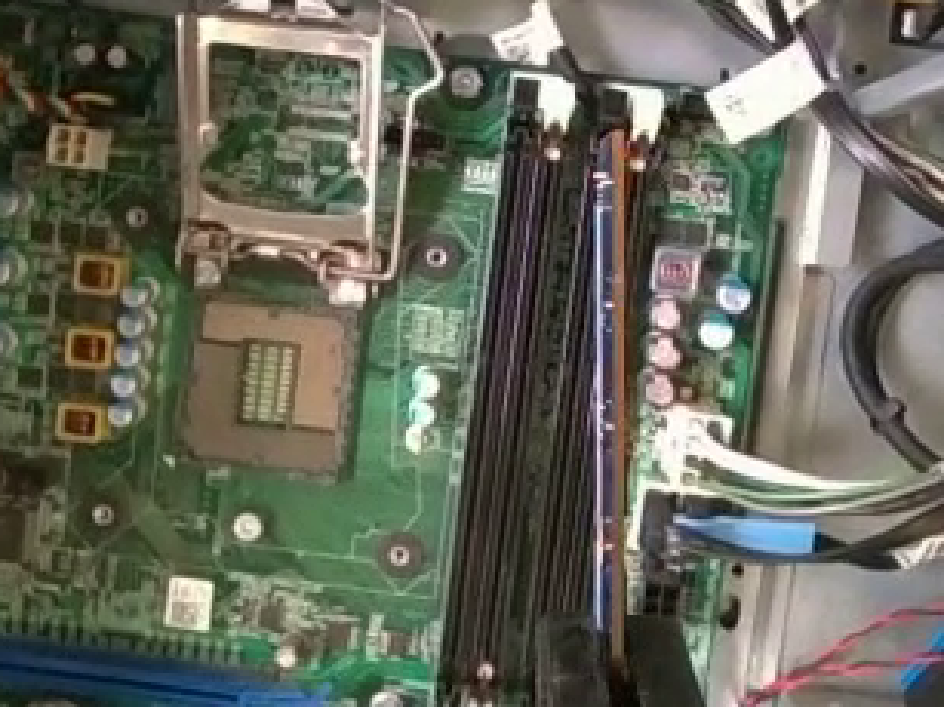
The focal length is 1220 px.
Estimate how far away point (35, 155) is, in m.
0.297
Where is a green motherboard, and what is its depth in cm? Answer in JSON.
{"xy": [284, 453], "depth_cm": 30.2}
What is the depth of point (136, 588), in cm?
30.7
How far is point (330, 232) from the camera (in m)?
0.296
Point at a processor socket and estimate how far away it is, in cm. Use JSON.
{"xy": [275, 373], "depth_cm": 30.3}
